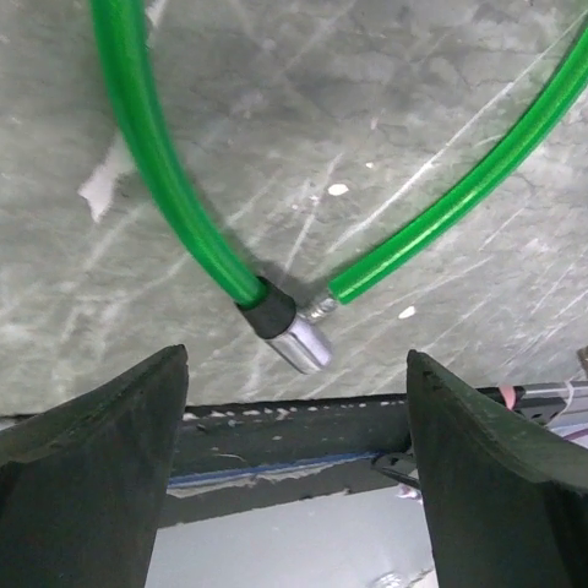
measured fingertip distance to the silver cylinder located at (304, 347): 0.086 meters.
